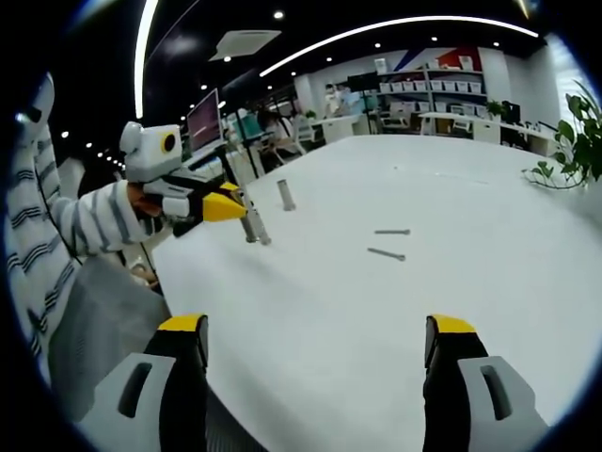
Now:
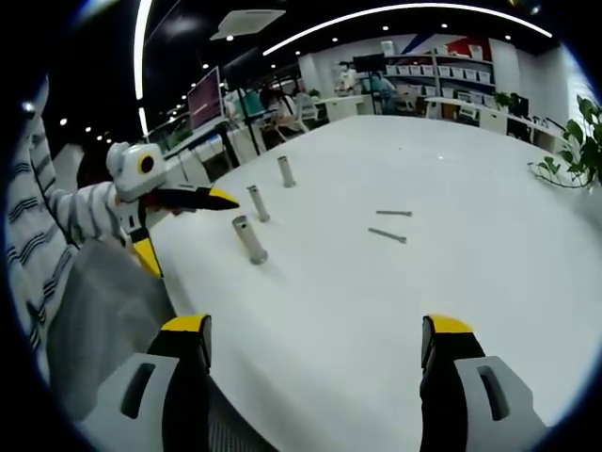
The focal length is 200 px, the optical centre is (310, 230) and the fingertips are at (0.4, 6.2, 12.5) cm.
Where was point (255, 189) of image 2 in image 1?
[256, 213]
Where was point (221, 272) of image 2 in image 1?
[224, 292]
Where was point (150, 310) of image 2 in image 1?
[151, 328]
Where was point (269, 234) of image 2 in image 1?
[271, 256]
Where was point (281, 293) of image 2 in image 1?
[284, 312]
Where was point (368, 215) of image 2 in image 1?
[366, 235]
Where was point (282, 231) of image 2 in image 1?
[283, 253]
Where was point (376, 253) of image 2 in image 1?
[376, 271]
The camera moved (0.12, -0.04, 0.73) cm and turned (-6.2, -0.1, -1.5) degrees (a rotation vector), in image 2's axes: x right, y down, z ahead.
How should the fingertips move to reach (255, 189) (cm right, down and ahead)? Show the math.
In image 1: (256, 213)
Lens distortion: small
Without the rotation = (256, 213) rotated by (6.2, 0.1, 1.5) degrees = (256, 189)
Shift in x = 256 - 255 = 1 px, too small to triangulate
Depth ≈ 29.5 cm
Right of the camera ≈ -8.5 cm
Down from the camera ≈ -6.2 cm
Offset = (right, down, depth) - fingertips = (-8.5, -6.2, 29.5) - (0.4, 6.2, 12.5) = (-8.9, -12.4, 17.0) cm
Between the fingers? no
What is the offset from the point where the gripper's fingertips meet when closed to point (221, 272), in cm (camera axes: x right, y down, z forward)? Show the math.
In image 1: (224, 292)
Lens distortion: small
Without the rotation = (224, 292) rotated by (6.2, 0.1, 1.5) degrees = (225, 267)
Shift in y = 267 - 272 = -5 px, too small to triangulate
Depth ≈ 25.4 cm
Right of the camera ≈ -12.4 cm
Down from the camera ≈ 5.9 cm
Offset = (right, down, depth) - fingertips = (-12.4, 5.9, 25.4) - (0.4, 6.2, 12.5) = (-12.8, -0.3, 12.9) cm
Between the fingers? no
